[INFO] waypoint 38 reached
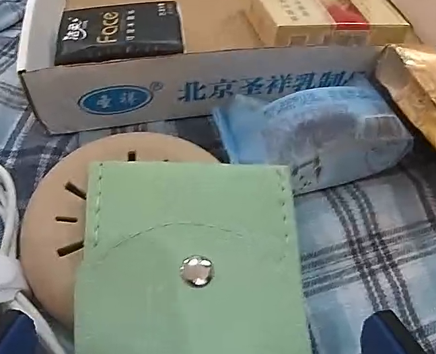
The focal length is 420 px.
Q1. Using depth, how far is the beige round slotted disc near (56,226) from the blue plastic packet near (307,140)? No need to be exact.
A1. 0.10 metres

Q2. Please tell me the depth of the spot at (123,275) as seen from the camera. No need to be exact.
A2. 0.12 metres

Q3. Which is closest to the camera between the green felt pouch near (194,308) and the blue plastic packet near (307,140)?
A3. the green felt pouch

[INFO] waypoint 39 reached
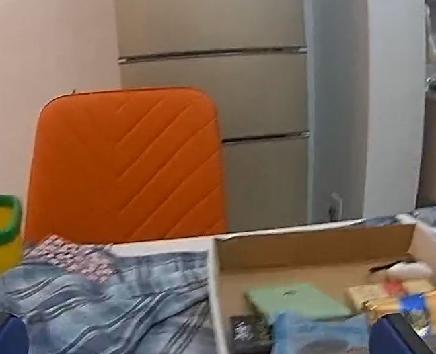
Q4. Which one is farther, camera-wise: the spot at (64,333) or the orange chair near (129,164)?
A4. the orange chair near (129,164)

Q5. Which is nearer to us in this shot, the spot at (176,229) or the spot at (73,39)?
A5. the spot at (176,229)

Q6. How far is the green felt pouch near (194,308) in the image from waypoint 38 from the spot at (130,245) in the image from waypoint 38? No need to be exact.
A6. 0.03 metres

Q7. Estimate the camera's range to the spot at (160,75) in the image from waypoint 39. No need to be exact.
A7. 1.08 metres

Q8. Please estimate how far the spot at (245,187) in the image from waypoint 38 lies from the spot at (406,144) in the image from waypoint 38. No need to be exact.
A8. 0.08 metres

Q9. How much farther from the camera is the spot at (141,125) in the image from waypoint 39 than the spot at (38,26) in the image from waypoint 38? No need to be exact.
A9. 0.52 metres

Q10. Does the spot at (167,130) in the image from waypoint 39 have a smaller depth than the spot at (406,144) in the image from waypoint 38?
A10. no

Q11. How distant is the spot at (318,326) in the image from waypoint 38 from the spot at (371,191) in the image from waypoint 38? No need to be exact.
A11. 0.07 metres

